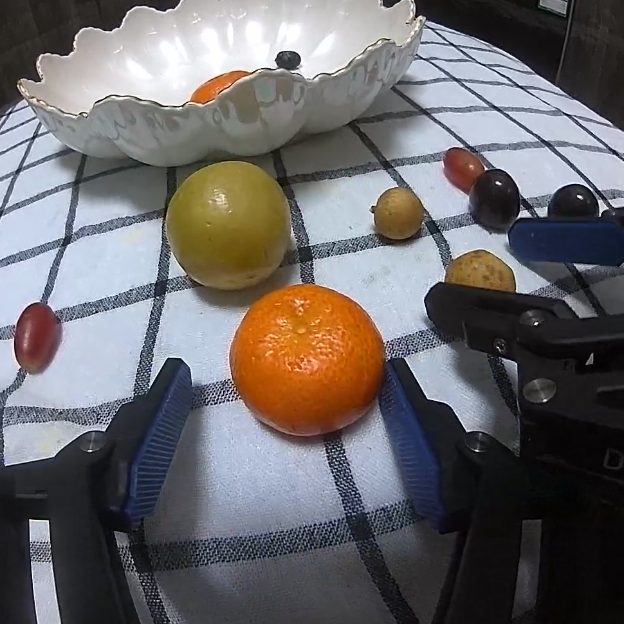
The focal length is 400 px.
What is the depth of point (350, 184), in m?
0.20
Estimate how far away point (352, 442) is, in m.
0.11
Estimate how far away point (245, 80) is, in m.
0.14
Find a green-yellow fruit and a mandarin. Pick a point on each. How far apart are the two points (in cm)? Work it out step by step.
Green-yellow fruit: at (226, 220), depth: about 13.1 cm
Mandarin: at (308, 354), depth: about 9.9 cm
Gap across the image: about 4.6 cm
Depth gap = 13.1 - 9.9 = 3.2 cm
Straight-line distance = sqrt(gap across the image^2 + depth gap^2) = sqrt(4.6^2 + 3.2^2) = 5.6 cm
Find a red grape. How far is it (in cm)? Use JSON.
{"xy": [36, 333], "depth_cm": 13.7}
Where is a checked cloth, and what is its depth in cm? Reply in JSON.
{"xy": [280, 548], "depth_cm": 8.9}
